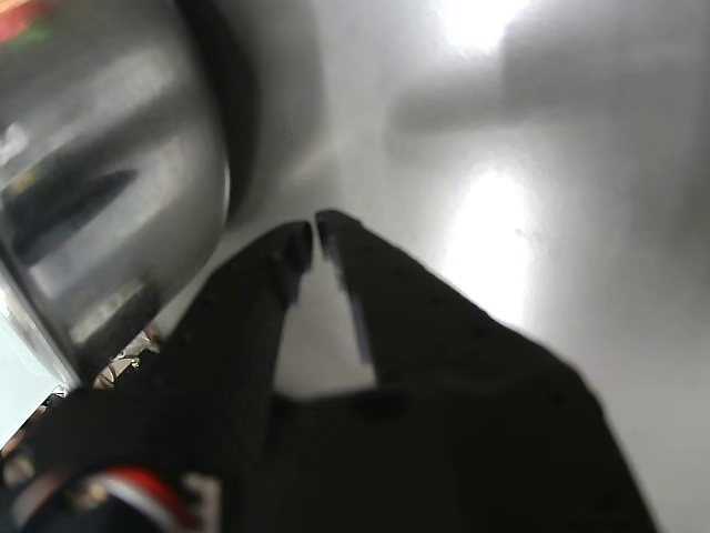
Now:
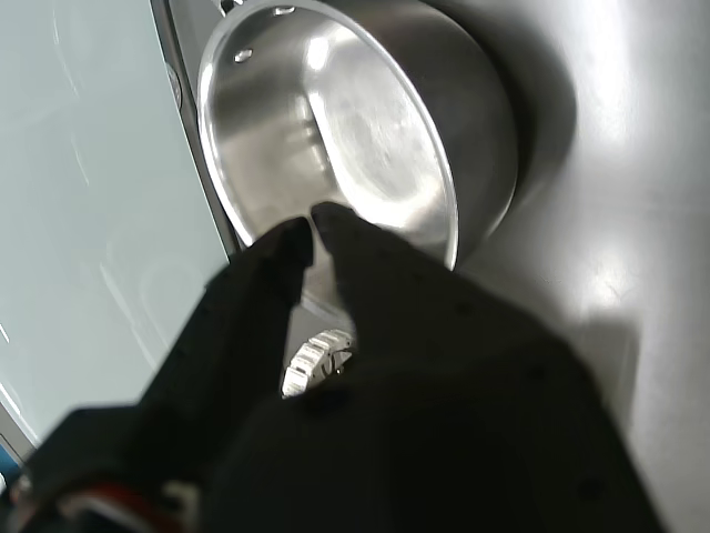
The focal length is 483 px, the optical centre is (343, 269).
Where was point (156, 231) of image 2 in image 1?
out of view
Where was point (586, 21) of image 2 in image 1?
out of view
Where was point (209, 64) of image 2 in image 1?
out of view
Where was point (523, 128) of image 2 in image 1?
[243, 93]
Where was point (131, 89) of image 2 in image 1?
out of view
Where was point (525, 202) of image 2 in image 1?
[266, 205]
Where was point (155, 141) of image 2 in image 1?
out of view
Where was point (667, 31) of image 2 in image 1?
out of view
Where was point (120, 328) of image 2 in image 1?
out of view
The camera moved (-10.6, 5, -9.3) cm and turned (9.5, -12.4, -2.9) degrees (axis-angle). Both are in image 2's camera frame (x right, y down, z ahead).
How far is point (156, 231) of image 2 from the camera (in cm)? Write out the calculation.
Match in image 1: out of view, so can't triangulate
Depth ≈ 53.2 cm
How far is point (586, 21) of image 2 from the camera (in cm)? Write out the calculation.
Match in image 1: out of view, so can't triangulate
Depth ≈ 19.5 cm
